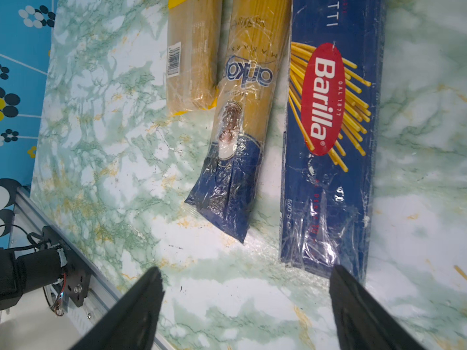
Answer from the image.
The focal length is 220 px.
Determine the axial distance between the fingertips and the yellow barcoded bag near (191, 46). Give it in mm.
212 millimeters
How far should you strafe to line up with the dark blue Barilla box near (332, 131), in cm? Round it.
right: 7 centimeters
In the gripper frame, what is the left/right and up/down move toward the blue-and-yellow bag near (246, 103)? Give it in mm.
right: 4 millimeters, up: 29 millimeters
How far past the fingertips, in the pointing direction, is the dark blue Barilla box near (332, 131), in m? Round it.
0.10 meters
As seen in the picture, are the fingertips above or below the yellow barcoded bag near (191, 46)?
below
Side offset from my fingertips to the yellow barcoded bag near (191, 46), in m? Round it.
left: 0.06 meters
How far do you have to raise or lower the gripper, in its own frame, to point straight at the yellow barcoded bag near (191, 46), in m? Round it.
up: 0.08 meters
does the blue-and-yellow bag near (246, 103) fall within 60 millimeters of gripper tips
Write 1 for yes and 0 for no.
0
